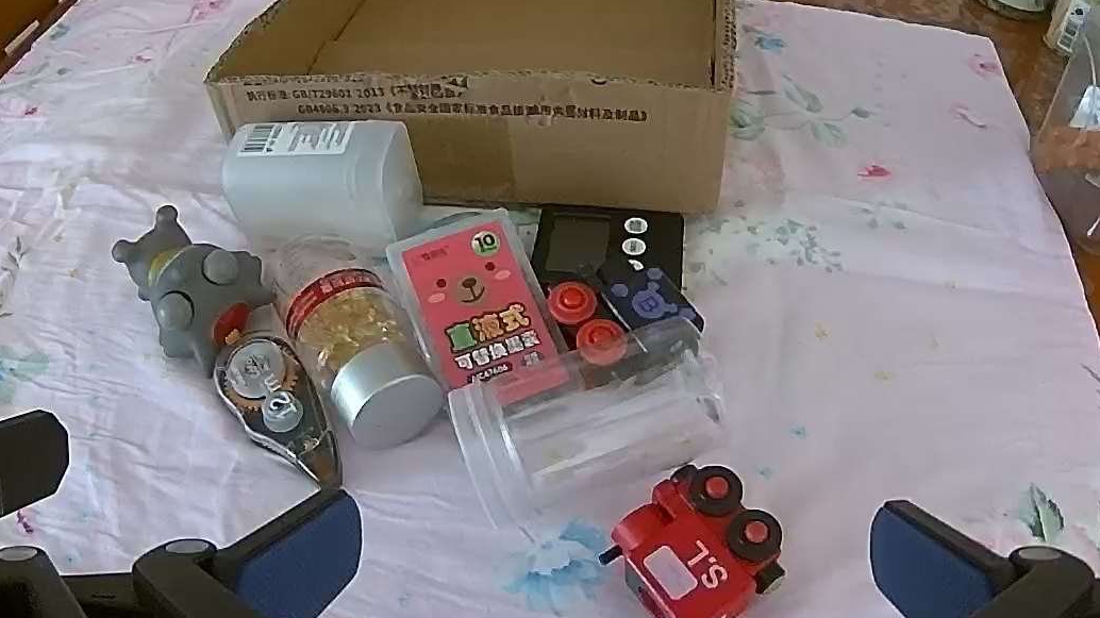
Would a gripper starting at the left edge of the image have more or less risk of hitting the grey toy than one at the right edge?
more
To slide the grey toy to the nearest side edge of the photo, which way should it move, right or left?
left
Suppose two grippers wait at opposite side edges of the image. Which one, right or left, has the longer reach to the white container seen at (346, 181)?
right
